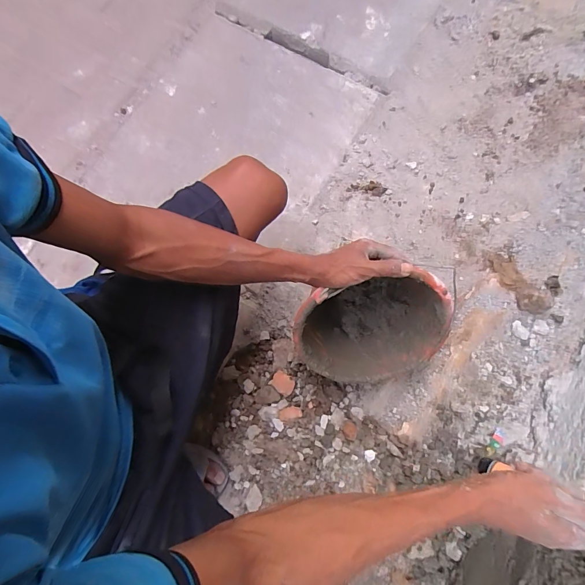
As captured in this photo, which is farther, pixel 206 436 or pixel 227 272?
pixel 206 436

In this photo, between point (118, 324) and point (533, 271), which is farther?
point (533, 271)

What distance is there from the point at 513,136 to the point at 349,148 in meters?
0.365

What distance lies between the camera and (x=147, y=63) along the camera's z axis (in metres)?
0.984

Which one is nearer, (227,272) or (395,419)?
(227,272)

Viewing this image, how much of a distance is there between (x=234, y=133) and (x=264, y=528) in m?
0.807

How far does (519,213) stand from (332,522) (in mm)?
691

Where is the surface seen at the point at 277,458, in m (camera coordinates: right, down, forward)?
(-0.028, 0.318, 0.693)

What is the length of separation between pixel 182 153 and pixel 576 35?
0.976m

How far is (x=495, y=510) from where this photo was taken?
1.205 feet

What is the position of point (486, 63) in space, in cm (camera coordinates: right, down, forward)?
(48.1, -56.8, 89.9)

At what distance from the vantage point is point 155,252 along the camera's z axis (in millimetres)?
395

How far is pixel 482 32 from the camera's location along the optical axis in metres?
0.929

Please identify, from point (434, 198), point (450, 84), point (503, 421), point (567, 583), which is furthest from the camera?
point (450, 84)

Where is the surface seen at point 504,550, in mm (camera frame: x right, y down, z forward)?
(320, 389, 547)

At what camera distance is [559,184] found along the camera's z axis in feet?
2.408

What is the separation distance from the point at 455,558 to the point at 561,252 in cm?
59.1

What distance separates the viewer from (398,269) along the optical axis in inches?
19.54

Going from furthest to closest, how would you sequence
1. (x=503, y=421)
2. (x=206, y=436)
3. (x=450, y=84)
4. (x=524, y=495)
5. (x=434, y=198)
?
1. (x=450, y=84)
2. (x=434, y=198)
3. (x=206, y=436)
4. (x=503, y=421)
5. (x=524, y=495)

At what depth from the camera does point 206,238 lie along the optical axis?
1.403ft

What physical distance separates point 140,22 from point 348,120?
2.266 ft

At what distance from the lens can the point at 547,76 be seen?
2.763ft

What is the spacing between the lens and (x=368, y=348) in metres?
0.684
